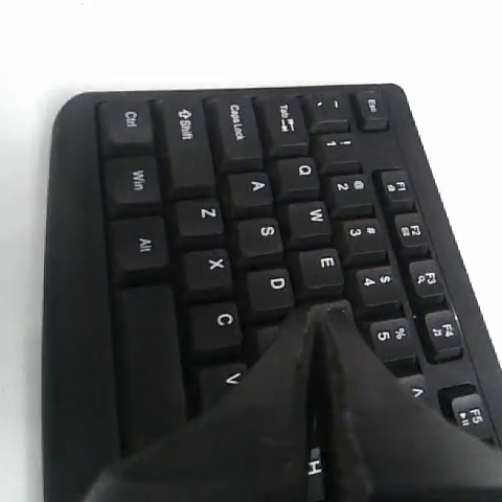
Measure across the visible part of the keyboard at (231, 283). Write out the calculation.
Real span ≈ 14.1 cm
Edges: (44, 300), (461, 263)
Span in the image = √((461 - 44)² + (300 - 263)²) = 419 px
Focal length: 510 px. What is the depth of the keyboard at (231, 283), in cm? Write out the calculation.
Distance = focal length · real span / span in the image = 510 · 14.1 / 419 = 17.2 cm
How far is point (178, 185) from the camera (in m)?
0.175
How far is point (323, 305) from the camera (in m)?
0.168
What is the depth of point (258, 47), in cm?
23.4
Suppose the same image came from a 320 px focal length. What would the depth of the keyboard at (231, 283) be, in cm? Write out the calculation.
Distance = focal length · real span / span in the image = 320 · 14.1 / 419 = 10.8 cm
